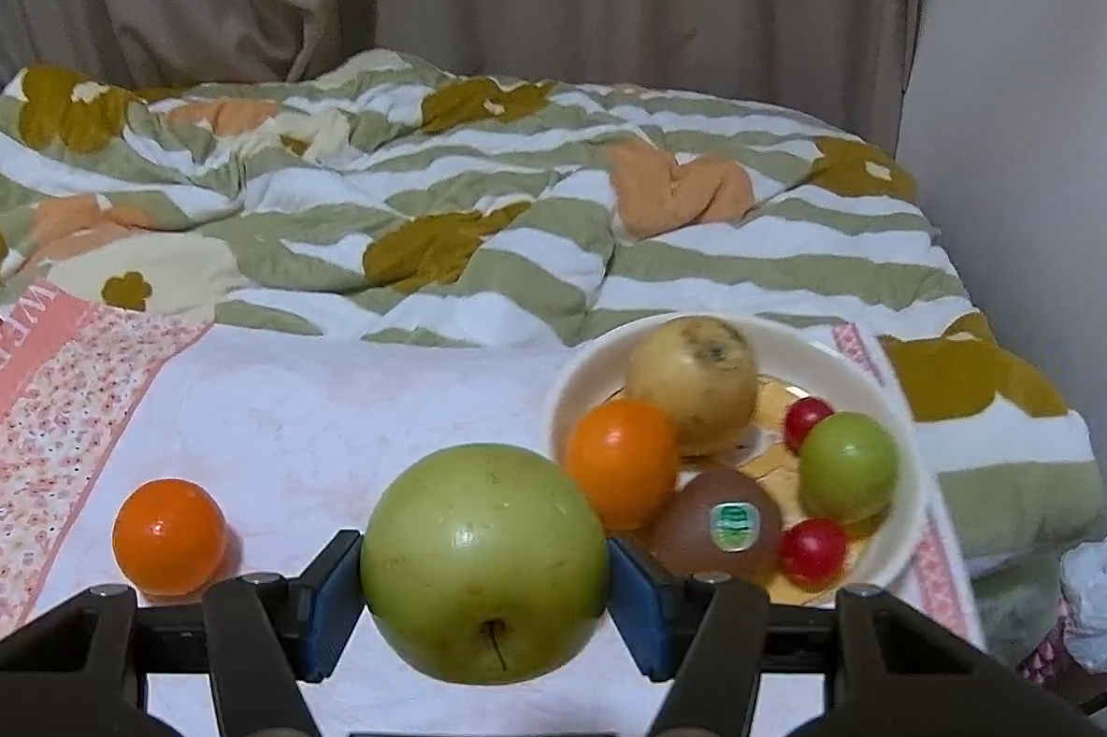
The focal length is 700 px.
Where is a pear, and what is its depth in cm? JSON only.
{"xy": [694, 372], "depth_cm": 32.1}
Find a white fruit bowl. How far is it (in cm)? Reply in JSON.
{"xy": [898, 535], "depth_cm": 28.2}
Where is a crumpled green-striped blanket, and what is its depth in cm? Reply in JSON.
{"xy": [435, 218], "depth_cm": 87.7}
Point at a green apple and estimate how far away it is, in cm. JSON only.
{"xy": [486, 560], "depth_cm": 11.9}
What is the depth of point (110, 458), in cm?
37.5
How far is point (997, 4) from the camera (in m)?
0.738
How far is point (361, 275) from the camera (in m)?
0.798
